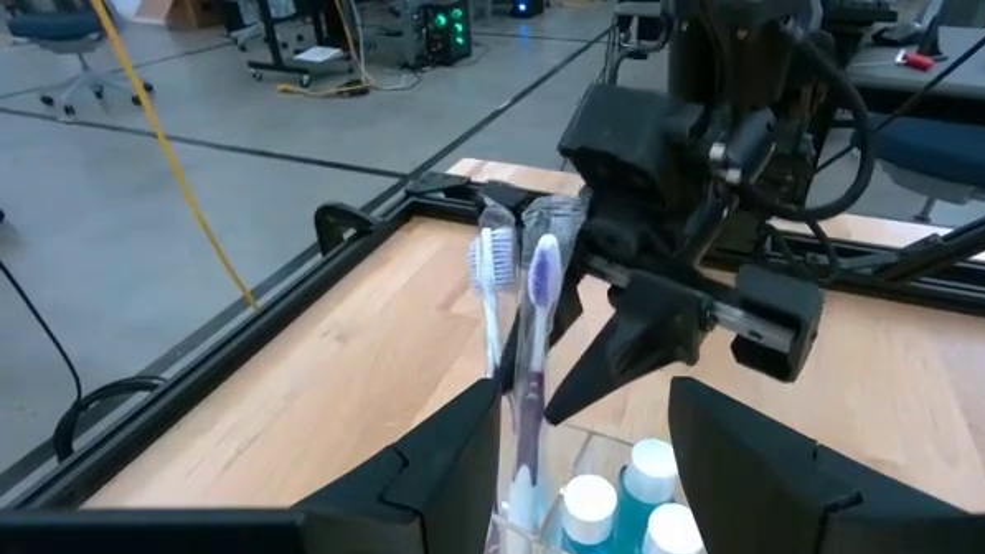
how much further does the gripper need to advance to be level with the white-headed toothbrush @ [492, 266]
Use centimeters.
15.3cm

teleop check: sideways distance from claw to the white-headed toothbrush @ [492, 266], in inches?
1.2in to the left

